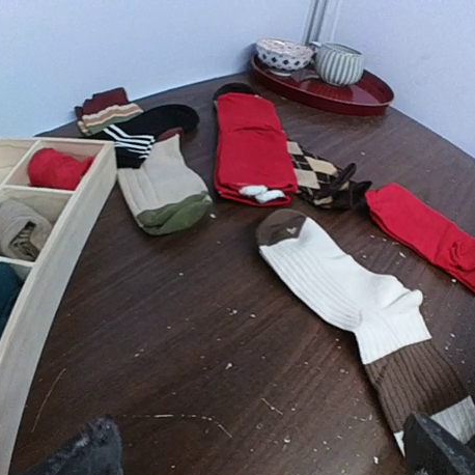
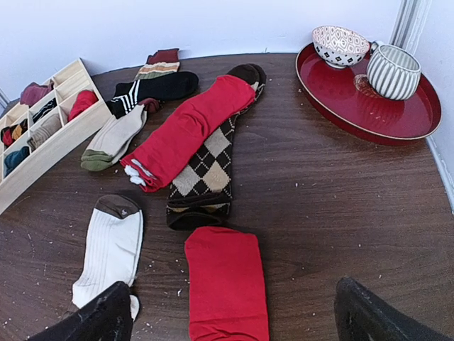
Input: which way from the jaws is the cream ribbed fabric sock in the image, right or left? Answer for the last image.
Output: left
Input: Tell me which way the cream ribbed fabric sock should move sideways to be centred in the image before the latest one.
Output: left
